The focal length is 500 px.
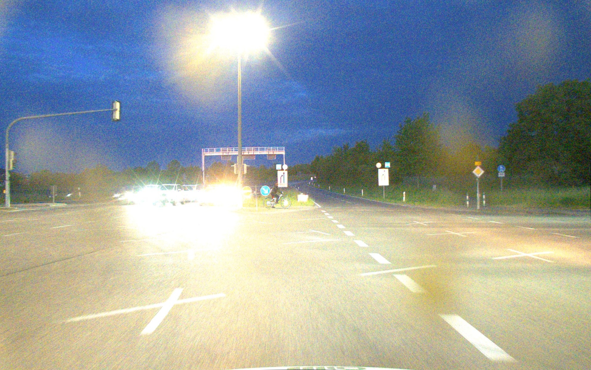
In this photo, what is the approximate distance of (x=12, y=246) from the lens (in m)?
12.7

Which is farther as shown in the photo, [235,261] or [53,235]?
[53,235]

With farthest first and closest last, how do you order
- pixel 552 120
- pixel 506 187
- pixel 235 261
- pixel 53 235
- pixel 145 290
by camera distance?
pixel 506 187
pixel 552 120
pixel 53 235
pixel 235 261
pixel 145 290

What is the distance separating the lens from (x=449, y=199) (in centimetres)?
4054

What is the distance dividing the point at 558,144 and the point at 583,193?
609 inches

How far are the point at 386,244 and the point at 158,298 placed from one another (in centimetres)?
819

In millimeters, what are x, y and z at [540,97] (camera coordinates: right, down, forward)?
(22185, -7414, 45883)

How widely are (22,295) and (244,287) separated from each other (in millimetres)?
3098

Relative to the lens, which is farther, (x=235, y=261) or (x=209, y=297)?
(x=235, y=261)

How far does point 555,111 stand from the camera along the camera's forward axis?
49.0 m

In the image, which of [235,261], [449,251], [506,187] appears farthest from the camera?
[506,187]

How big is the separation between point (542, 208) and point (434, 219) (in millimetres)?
12137

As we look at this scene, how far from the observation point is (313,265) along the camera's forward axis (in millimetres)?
9886

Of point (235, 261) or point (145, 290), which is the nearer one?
point (145, 290)

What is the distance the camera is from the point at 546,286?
7987 millimetres

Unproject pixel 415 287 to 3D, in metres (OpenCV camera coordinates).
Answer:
(1.81, 1.57, 7.79)

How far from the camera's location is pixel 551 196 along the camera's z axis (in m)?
36.6

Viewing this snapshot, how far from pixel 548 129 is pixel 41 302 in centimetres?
4876

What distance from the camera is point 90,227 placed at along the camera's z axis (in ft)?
61.5

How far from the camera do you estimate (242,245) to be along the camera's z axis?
1327 centimetres

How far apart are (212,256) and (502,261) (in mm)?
6295

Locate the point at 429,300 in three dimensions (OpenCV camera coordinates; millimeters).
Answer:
(1798, 1570, 6940)

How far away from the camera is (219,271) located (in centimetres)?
913
